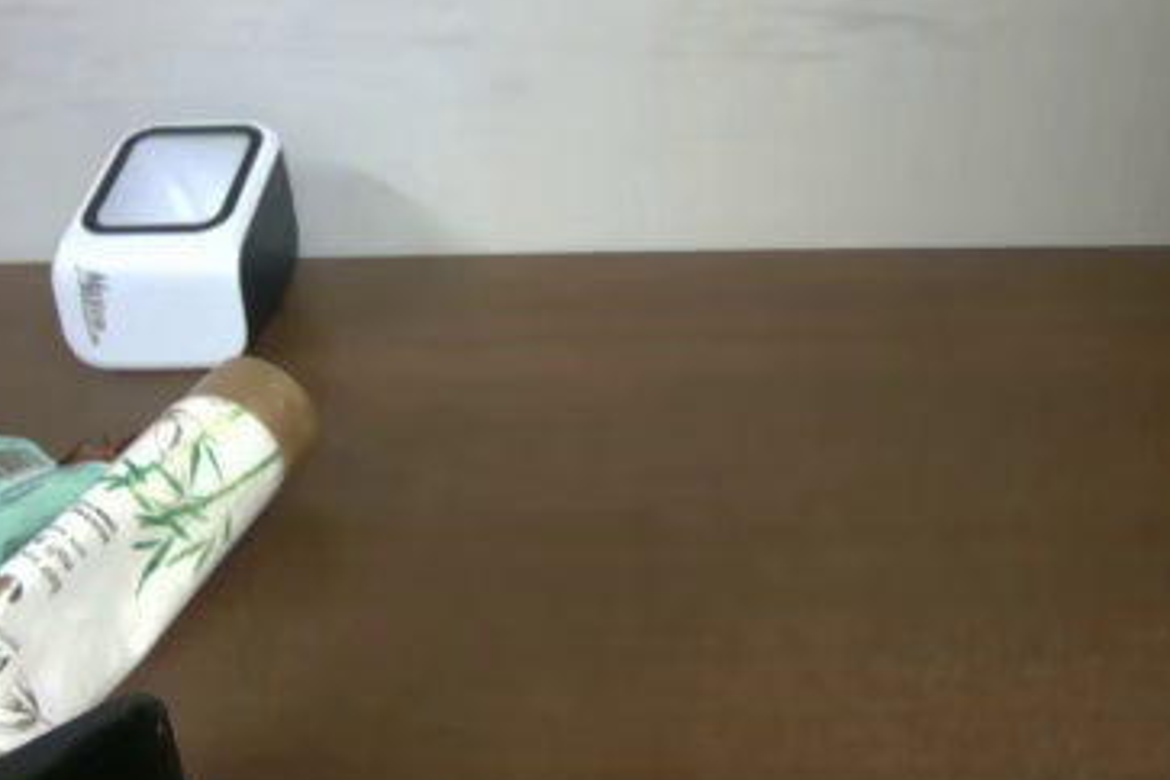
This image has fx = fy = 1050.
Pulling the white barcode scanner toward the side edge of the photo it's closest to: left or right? Left.
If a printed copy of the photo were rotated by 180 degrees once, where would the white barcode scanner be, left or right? Right.
